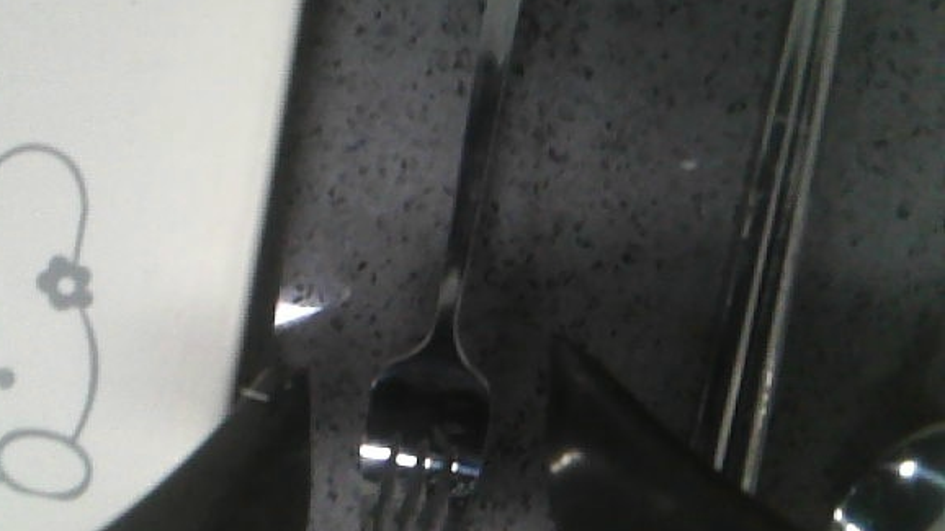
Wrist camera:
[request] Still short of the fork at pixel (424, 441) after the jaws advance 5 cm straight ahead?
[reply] no
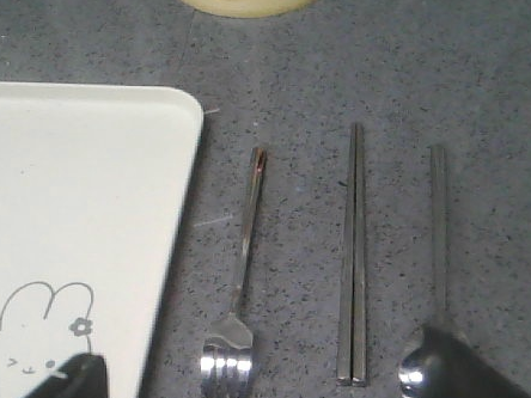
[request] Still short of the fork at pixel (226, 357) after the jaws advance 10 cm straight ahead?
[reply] yes
